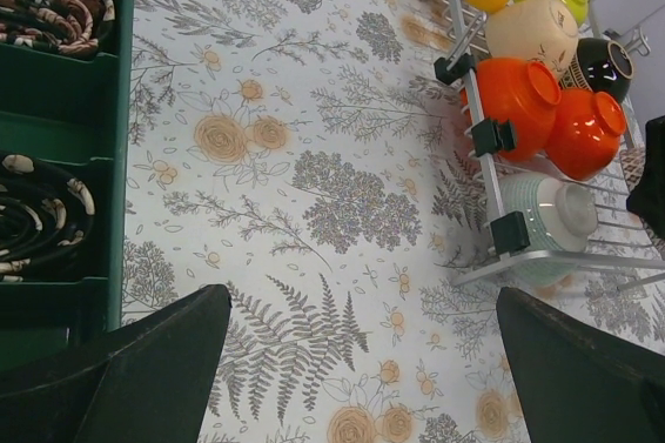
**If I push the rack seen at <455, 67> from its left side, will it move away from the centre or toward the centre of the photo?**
away from the centre

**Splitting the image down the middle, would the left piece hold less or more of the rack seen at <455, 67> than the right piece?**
less

